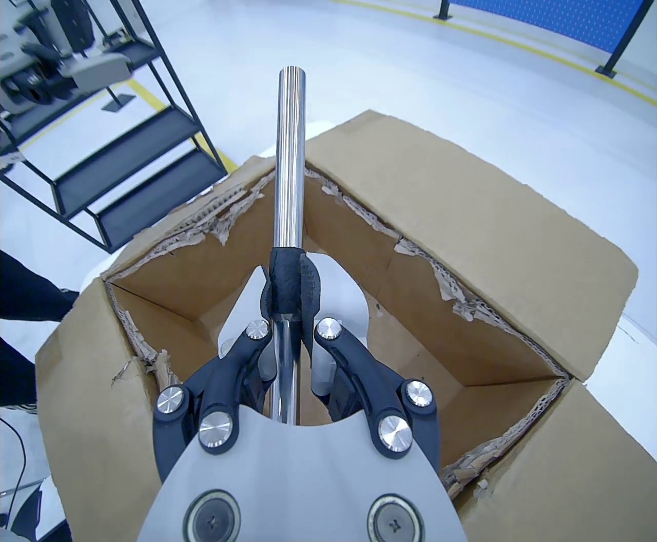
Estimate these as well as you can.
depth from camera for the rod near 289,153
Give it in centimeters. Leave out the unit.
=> 14.1
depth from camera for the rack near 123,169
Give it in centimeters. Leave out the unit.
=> 112.0
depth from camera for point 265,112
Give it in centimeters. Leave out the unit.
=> 173.8
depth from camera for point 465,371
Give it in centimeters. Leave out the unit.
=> 24.5
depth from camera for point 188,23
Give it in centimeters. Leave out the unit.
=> 284.5
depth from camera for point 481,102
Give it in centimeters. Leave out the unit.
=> 148.4
